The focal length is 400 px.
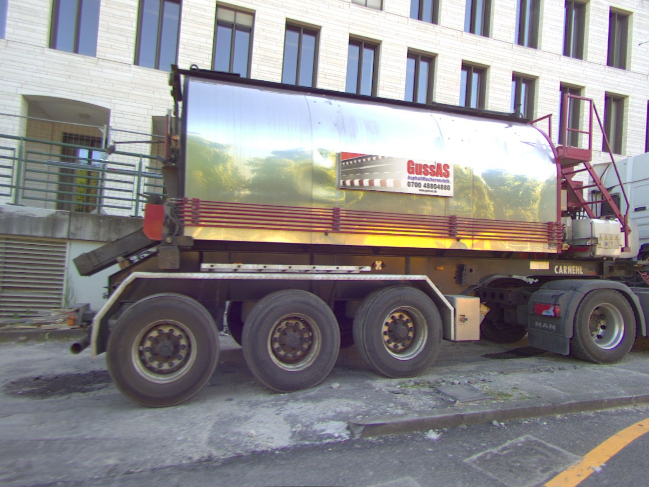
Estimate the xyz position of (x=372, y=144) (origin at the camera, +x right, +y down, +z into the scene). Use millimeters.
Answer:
(541, -1093, 4620)

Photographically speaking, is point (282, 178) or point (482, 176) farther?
point (482, 176)

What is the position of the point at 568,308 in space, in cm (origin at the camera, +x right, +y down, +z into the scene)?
(324, 83, 544)

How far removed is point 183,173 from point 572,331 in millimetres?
5249

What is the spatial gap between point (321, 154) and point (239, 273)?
1587 mm

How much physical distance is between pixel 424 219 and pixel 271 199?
190 centimetres

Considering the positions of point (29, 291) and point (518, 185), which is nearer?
point (518, 185)

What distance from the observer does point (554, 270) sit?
6.16m

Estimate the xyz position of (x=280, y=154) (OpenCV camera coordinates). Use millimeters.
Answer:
(-489, -944, 4377)

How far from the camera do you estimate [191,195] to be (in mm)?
4089

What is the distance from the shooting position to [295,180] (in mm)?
4369

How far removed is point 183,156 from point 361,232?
2113 millimetres

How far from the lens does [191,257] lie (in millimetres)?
4383

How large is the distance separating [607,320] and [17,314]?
31.1 ft

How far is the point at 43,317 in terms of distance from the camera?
6.61 metres

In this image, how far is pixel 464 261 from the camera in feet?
18.3

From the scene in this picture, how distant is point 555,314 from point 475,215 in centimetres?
173

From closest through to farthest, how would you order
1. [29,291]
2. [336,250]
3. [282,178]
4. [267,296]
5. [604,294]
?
[267,296] → [282,178] → [336,250] → [604,294] → [29,291]

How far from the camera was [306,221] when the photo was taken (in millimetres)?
4473

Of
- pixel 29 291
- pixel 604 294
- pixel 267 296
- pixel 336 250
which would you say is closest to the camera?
pixel 267 296

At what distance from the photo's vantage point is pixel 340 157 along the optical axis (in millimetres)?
4528

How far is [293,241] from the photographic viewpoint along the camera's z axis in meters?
4.51

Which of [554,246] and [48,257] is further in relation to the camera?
[48,257]
